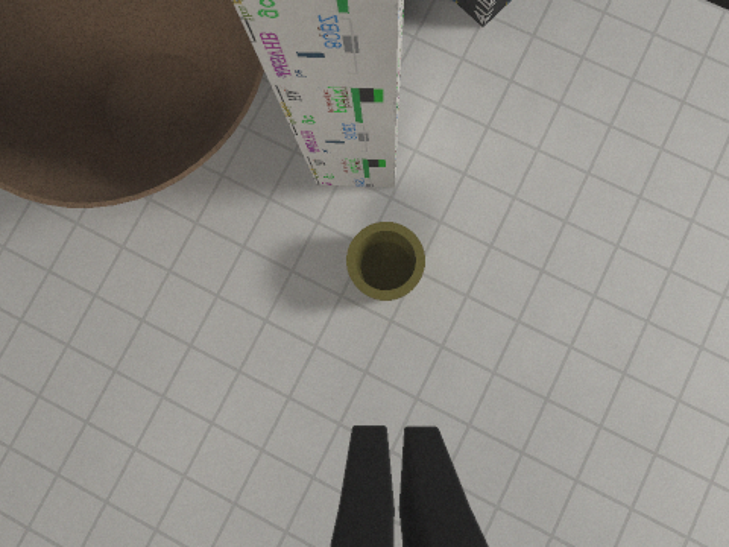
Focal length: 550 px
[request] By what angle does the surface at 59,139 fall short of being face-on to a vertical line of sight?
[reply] 57°
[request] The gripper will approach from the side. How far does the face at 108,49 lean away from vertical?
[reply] 33°
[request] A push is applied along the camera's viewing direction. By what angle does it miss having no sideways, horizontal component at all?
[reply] 8°
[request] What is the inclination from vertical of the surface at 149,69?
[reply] 90°
